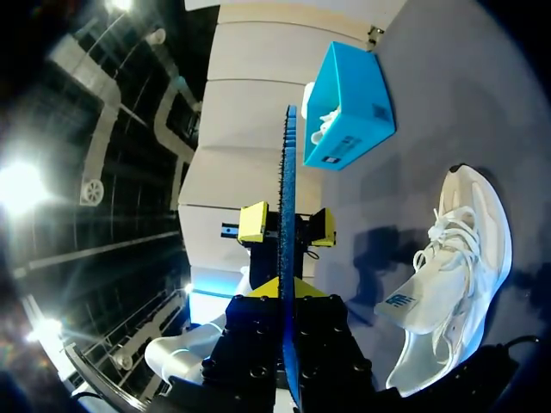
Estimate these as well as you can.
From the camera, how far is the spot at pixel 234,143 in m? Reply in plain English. Maybe 1.82 metres.
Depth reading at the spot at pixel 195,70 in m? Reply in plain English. 3.92 metres or so.
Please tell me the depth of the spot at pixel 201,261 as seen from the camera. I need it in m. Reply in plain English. Depth: 1.83 metres.
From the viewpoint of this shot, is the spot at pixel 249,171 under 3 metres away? Yes
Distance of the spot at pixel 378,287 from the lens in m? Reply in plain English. Estimated at 0.36 metres.
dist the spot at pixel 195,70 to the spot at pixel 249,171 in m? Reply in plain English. Around 5.30 metres.
